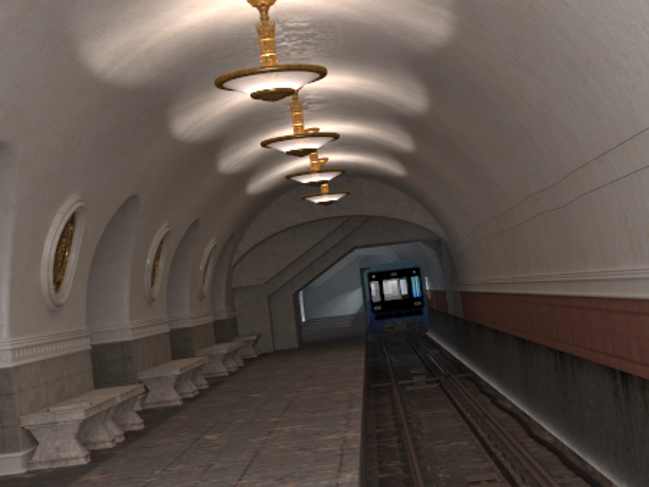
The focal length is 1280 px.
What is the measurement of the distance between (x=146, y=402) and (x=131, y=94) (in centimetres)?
635

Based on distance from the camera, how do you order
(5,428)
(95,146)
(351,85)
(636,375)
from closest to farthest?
1. (636,375)
2. (5,428)
3. (95,146)
4. (351,85)

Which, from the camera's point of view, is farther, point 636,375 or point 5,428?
point 5,428

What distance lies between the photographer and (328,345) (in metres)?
32.1

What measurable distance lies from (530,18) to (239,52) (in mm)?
4907

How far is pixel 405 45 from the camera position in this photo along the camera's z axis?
42.5 ft

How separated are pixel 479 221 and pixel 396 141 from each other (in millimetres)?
2009

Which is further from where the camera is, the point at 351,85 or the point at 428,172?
the point at 428,172

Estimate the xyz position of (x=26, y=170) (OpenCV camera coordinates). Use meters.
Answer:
(-2.67, -0.66, 11.57)

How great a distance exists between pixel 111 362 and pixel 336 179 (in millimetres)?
13353

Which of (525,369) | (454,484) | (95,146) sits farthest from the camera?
(525,369)

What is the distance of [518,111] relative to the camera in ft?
41.0

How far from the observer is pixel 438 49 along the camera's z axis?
40.9ft

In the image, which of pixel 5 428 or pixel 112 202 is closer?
pixel 5 428

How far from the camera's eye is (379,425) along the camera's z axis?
21716 millimetres

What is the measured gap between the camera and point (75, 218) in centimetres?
1392

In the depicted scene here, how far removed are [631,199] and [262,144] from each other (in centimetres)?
683

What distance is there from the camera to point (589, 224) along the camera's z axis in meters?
12.1

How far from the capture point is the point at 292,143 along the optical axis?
51.9ft

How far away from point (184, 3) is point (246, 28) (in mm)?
1667

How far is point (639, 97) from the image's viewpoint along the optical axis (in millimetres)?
8473

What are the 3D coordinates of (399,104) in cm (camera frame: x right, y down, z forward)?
(101, -187, 1707)

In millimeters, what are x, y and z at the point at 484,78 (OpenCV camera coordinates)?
(1571, -1620, 12445)
